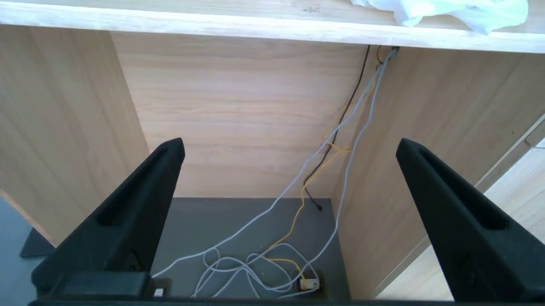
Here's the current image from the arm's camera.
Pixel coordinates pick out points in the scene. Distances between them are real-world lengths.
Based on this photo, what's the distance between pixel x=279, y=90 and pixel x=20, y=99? 61.3 cm
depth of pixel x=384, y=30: 25.2 cm
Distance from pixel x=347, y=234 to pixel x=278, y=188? 33.2 cm
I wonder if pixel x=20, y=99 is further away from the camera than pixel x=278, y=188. No
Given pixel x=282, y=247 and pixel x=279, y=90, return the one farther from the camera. Pixel x=282, y=247
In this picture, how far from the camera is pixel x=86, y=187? 66.4 cm
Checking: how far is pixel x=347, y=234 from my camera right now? 110.1 cm
